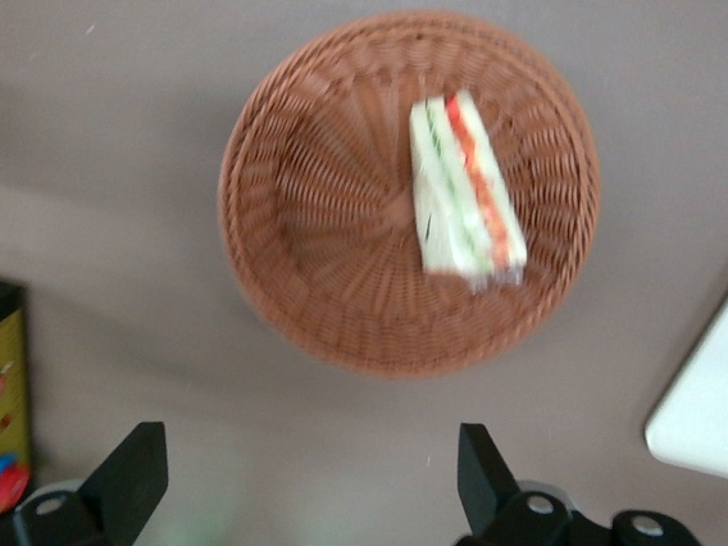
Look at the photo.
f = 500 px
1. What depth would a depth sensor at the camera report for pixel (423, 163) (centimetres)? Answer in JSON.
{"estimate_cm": 36.2}
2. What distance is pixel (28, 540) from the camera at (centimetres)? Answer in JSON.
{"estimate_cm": 9.3}
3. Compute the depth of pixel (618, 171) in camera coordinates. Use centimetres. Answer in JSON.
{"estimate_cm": 41.9}
